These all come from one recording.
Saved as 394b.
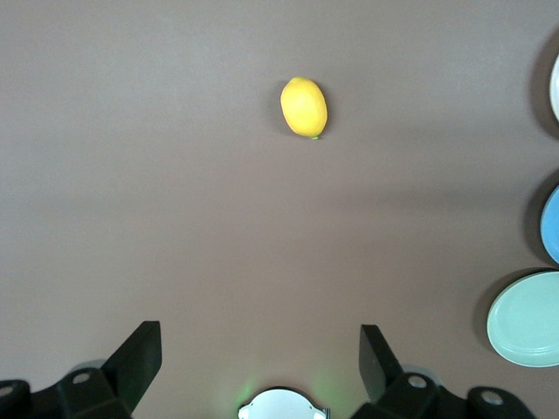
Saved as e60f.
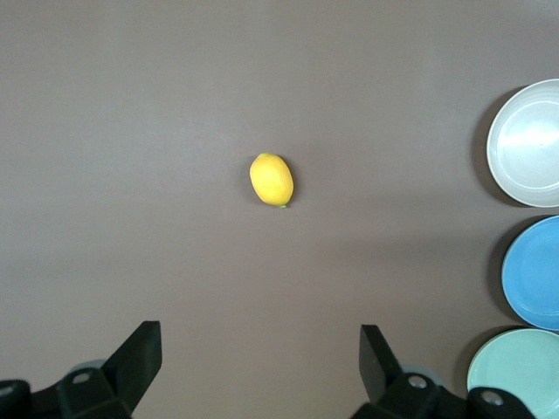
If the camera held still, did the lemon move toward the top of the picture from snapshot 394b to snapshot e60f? no
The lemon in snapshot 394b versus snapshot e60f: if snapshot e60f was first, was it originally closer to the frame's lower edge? yes
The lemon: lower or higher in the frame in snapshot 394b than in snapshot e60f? higher
